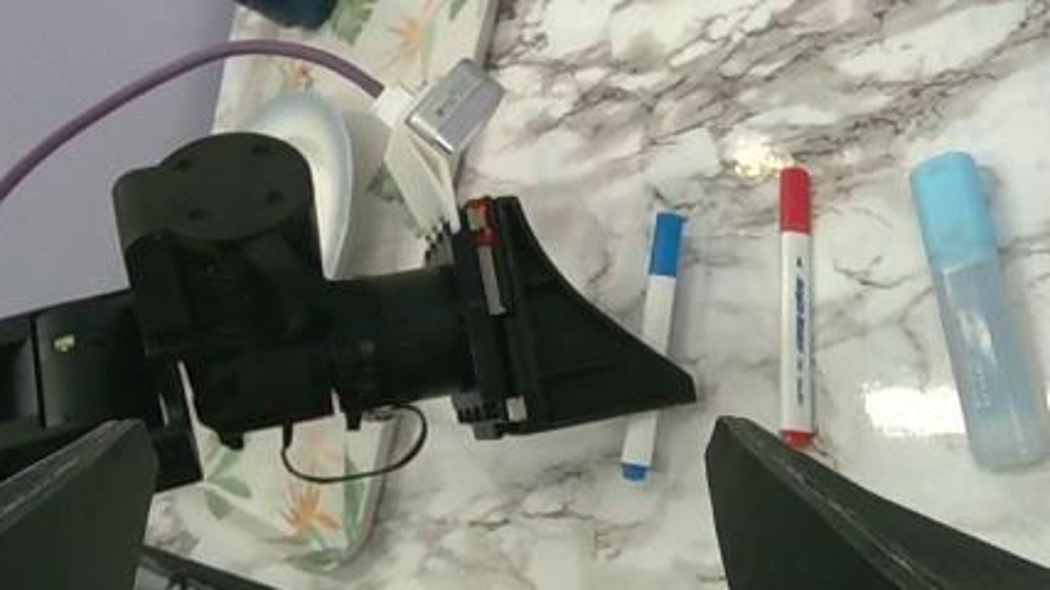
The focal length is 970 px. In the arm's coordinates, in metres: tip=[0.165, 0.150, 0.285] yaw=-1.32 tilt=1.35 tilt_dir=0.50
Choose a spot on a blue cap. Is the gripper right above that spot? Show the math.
Blue cap: at (947, 185)
Where the gripper would land: (1048, 572)
Offset right in the image ~ 0.001 m
Offset up in the image ~ 0.140 m
Image right, in the arm's axes = (cos(yaw), sin(yaw)) = (cos(-1.32), sin(-1.32)) = (0.248, -0.969)
Image up, in the arm's axes = (-sin(yaw), cos(yaw)) = (0.969, 0.248)
Move = offset right * image right + offset up * image up = 0.001 * (0.248, -0.969) + 0.140 * (0.969, 0.248) = (0.136, 0.034) m
Target = tip + move = (0.165, 0.150) + (0.136, 0.034) = (0.301, 0.184) m
Distance to move = sqrt(0.136**2 + 0.034**2) = 0.140 m
Lined up (within 0.02 m)? 0.140 >= 0.02, so no
